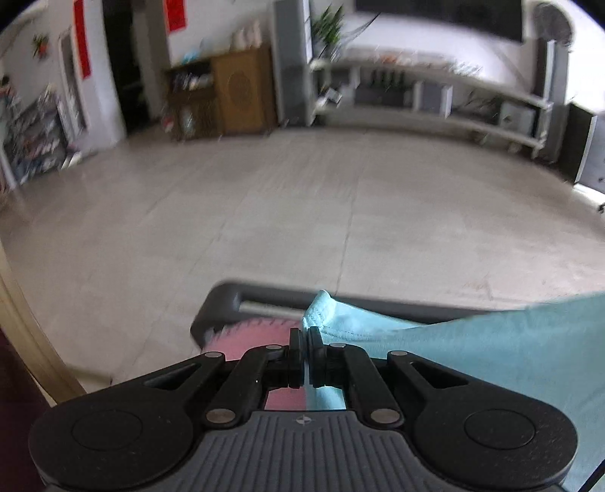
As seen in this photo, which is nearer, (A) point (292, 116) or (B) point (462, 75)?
(B) point (462, 75)

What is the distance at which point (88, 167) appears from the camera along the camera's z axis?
77.90 inches

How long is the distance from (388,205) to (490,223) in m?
0.410

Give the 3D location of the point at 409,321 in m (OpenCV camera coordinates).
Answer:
(0.079, 0.040, 0.201)

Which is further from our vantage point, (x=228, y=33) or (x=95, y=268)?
(x=228, y=33)

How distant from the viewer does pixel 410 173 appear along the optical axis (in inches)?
46.81

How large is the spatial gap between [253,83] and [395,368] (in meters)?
1.810

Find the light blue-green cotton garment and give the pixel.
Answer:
(492, 341)

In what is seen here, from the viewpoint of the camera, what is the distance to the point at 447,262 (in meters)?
0.759

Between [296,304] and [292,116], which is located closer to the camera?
[296,304]

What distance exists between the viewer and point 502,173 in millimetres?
1225

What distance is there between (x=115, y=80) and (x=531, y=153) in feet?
13.085

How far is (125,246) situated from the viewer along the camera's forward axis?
3.056ft

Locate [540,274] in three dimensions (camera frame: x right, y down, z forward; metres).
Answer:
(0.775, 0.019, 0.687)

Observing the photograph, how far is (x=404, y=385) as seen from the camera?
0.255 feet

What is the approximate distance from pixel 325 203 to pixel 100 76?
9.789 ft

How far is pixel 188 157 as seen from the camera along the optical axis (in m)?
1.571

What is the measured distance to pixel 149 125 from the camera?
2.593 meters

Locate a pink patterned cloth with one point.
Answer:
(250, 341)
